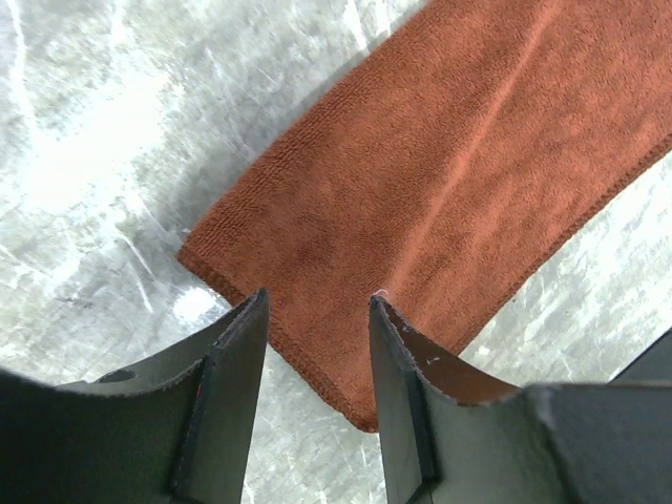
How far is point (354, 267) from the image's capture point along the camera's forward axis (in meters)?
0.193

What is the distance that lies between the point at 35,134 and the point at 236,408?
4.89 inches

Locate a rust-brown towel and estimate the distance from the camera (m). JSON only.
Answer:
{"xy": [452, 168], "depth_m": 0.191}

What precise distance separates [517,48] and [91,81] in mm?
176

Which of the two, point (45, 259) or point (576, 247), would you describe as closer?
point (45, 259)

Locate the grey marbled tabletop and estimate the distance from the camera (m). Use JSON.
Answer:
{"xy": [95, 126], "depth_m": 0.151}

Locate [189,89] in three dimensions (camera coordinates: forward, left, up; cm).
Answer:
(15.7, 5.6, 6.3)

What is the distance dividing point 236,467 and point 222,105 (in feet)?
0.422

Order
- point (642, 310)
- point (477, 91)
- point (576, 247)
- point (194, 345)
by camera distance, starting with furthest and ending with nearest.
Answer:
point (642, 310) > point (576, 247) > point (477, 91) > point (194, 345)

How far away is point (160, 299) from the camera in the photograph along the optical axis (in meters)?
0.177

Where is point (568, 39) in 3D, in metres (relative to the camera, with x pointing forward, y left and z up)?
(0.190, -0.110, 0.101)

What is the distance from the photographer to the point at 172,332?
18.3 cm

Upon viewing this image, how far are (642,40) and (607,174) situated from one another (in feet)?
0.217

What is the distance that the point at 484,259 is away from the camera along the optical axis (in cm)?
21.8

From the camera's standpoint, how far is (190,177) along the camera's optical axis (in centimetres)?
16.6

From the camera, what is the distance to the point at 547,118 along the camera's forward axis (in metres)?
0.199

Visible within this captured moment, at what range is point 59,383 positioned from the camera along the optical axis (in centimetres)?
17.5

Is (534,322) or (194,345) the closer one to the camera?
(194,345)

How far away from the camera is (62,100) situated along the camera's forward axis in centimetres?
14.6
